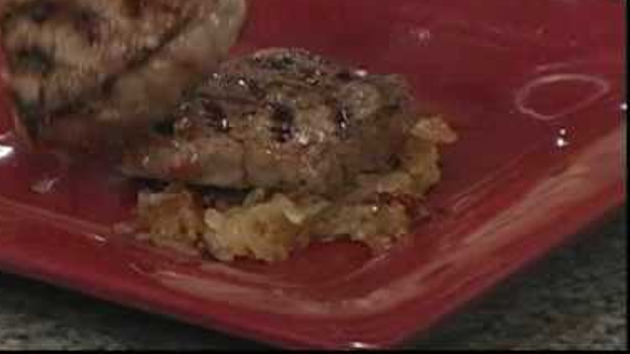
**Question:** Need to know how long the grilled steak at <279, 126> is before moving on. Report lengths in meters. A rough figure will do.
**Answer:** 0.09 m

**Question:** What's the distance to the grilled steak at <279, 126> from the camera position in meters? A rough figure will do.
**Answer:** 1.05 m

